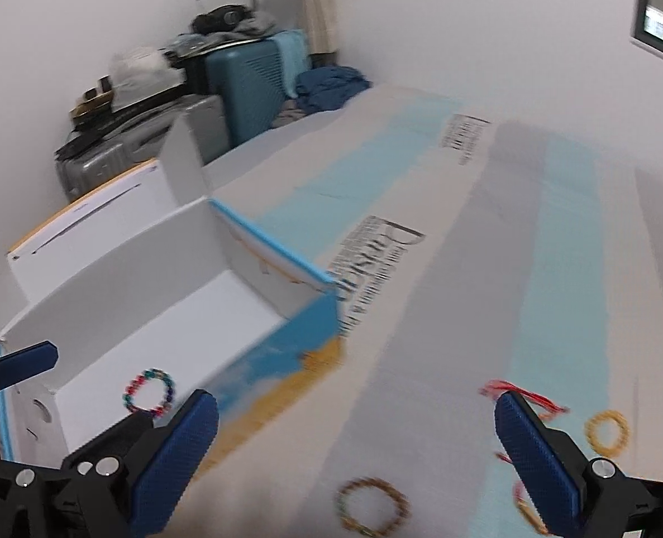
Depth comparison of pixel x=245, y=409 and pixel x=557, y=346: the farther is pixel x=557, y=346.
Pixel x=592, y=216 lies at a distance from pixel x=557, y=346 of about 416 mm.
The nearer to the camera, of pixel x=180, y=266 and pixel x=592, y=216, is pixel x=180, y=266.
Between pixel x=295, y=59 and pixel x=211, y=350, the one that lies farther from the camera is pixel x=295, y=59.
